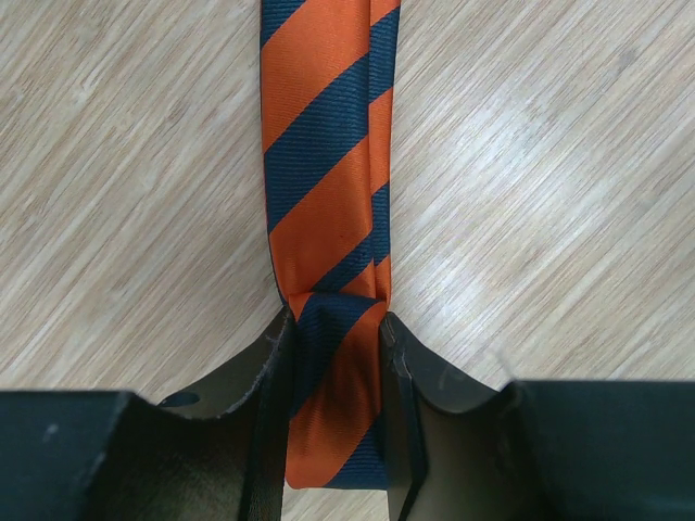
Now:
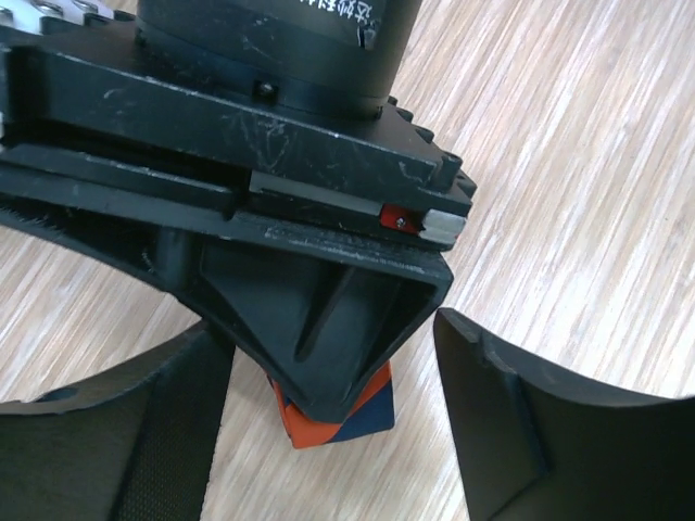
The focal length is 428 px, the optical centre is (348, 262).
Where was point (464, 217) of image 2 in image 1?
moved
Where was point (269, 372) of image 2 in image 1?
moved
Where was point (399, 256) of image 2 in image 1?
moved
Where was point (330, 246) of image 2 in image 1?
moved
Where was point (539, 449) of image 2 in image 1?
on the gripper
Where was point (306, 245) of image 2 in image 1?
moved
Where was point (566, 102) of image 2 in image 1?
out of view
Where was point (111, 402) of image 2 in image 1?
on the gripper
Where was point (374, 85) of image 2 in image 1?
moved
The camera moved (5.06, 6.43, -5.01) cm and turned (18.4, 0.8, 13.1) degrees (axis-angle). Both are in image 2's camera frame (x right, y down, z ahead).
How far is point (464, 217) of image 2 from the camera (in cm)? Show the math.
Same point in image 1: it moved, so can't triangulate
Estimated depth ~ 8.4 cm
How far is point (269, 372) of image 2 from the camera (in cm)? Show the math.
Same point in image 1: it moved, so can't triangulate
Estimated depth ~ 12.4 cm
